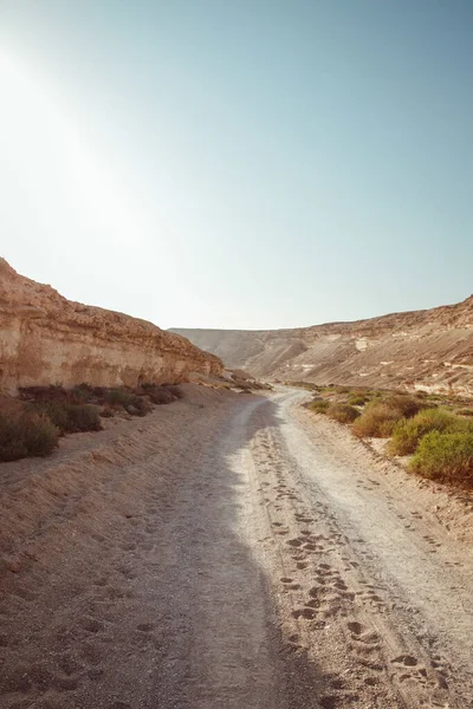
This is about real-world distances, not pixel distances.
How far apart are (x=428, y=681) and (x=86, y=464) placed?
6.24 metres

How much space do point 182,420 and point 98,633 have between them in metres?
13.3

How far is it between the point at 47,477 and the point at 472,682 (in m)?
5.84

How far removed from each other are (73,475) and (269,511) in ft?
11.2

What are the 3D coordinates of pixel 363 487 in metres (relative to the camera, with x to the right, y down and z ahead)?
(2.78, 2.91, 8.73)

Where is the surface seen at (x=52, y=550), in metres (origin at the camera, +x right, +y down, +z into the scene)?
(-2.14, 2.27, 4.64)

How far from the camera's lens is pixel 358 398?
27859 millimetres

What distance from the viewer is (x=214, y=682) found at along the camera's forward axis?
2.88m

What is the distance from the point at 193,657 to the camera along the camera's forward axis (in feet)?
10.3

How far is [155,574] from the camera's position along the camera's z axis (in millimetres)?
4477

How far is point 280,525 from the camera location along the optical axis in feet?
20.2

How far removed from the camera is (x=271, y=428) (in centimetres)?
1722

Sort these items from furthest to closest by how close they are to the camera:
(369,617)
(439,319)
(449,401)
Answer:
(439,319) → (449,401) → (369,617)

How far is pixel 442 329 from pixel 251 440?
204 feet

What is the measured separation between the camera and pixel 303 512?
6816 mm

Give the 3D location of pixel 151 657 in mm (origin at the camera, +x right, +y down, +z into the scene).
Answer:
(-659, 2365, 3113)

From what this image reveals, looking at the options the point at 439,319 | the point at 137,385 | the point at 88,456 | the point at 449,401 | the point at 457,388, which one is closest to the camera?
the point at 88,456

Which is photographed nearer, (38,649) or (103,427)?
(38,649)

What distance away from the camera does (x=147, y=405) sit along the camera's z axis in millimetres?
17391

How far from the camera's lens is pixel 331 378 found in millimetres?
71875

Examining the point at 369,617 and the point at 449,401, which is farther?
the point at 449,401

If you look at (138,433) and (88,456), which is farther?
(138,433)

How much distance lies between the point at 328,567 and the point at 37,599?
3169 mm
